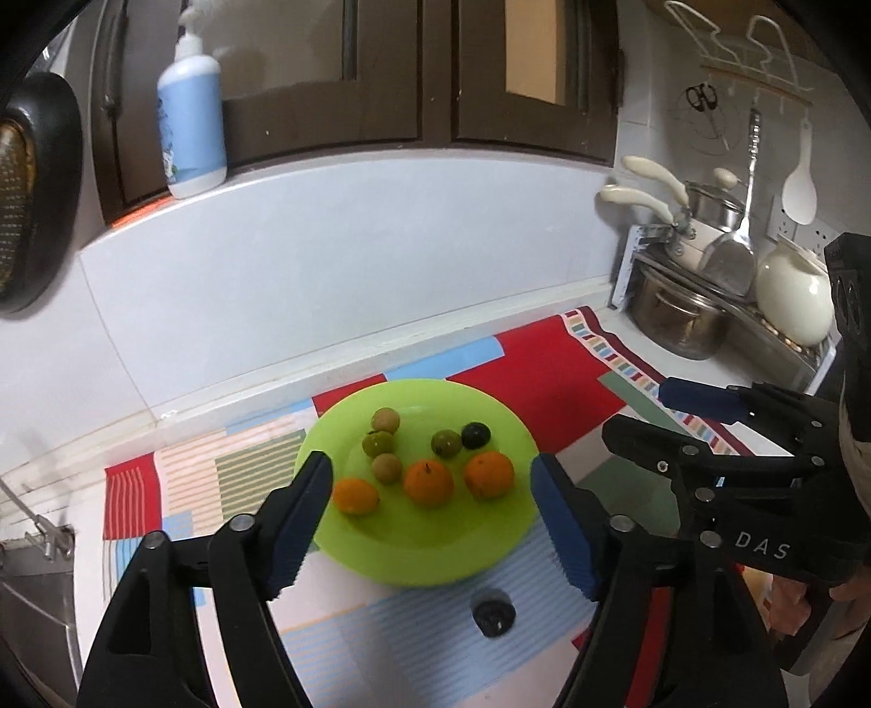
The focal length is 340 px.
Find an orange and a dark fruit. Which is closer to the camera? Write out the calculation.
Orange: pixel (428, 482), depth ≈ 24.6 cm
Dark fruit: pixel (476, 433), depth ≈ 29.4 cm
Depths: 24.6 < 29.4
Answer: orange
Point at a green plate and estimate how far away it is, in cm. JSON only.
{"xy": [403, 544], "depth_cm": 23.1}
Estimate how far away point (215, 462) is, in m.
0.281
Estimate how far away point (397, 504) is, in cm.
26.2
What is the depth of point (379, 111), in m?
0.273
